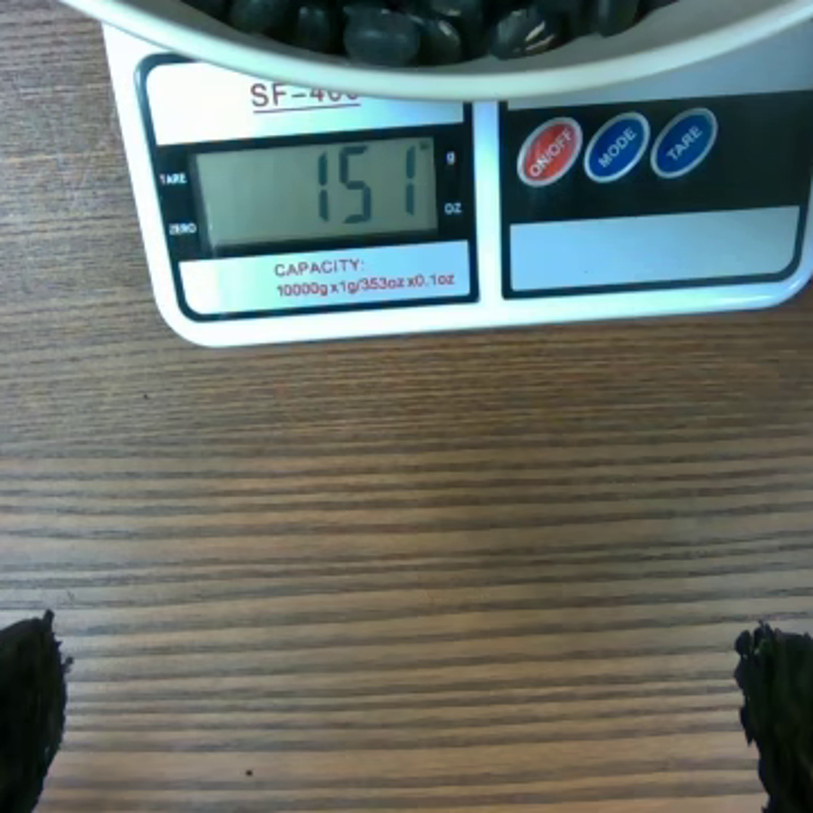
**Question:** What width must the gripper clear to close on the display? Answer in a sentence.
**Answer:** It's about 1.9 centimeters across.

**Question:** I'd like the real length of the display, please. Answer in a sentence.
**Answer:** It's about 5.0 centimeters long.

